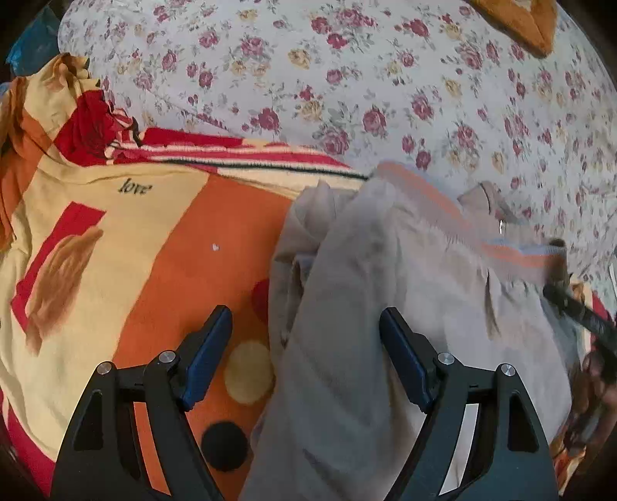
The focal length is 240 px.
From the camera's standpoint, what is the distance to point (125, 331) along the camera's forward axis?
11.8 centimetres

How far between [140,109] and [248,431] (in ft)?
1.200

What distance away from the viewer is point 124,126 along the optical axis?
216mm

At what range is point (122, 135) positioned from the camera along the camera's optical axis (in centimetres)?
21.1

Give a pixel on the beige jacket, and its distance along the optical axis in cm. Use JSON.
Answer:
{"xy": [347, 315], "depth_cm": 10.1}

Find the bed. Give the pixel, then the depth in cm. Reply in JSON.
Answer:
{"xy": [347, 77], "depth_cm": 19.3}

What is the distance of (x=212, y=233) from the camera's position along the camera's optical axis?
180 mm

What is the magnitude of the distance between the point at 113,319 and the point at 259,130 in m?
0.225

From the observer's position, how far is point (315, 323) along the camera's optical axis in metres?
0.099

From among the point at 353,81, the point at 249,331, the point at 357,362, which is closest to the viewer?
the point at 357,362

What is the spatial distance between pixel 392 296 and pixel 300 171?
16.5 centimetres

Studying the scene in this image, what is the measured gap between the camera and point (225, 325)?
0.102 metres

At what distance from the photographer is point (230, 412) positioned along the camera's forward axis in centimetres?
11.1

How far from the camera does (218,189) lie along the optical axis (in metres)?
0.212

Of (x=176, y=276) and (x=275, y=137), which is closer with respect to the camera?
(x=176, y=276)

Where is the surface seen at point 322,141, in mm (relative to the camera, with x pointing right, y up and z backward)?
(18, 117, -229)

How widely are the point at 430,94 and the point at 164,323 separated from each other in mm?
321

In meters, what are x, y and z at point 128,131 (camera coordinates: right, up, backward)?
(-0.233, 0.161, -0.218)

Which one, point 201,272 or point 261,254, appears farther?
point 261,254
